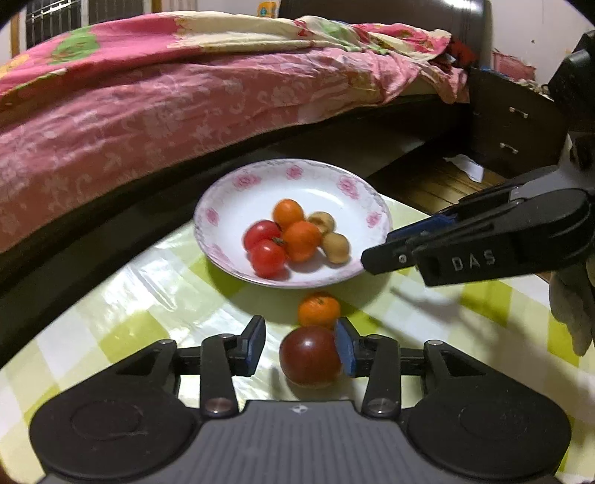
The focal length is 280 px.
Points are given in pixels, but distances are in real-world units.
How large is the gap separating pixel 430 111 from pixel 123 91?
0.849 m

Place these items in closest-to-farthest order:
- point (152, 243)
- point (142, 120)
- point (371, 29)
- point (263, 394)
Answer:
point (263, 394) → point (142, 120) → point (152, 243) → point (371, 29)

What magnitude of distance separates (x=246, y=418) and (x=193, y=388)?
0.450 feet

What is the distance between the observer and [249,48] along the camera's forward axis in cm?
27.9

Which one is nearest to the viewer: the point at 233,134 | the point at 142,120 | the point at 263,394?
the point at 263,394

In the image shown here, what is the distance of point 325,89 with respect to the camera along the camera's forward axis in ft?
1.172

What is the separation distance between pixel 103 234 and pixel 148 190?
6.2 centimetres

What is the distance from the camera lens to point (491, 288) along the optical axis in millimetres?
228

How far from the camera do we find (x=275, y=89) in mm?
300

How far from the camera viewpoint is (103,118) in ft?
0.587

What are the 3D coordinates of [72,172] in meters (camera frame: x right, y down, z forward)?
(-0.196, -0.074, 0.171)

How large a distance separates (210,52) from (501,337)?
42.2 centimetres

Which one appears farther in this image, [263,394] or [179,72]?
[179,72]

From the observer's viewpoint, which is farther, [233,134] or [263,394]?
[233,134]

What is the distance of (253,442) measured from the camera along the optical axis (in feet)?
0.158

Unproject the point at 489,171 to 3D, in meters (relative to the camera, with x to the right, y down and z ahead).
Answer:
(0.949, -0.427, 1.088)

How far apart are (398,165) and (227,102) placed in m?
0.922

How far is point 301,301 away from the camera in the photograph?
8.04 inches

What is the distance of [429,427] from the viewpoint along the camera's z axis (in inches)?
1.90

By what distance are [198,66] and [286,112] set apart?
0.133 m

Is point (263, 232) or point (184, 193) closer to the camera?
point (263, 232)

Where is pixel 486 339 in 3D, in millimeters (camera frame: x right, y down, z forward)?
(163, 71, 192)

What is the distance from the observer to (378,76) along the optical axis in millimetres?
427
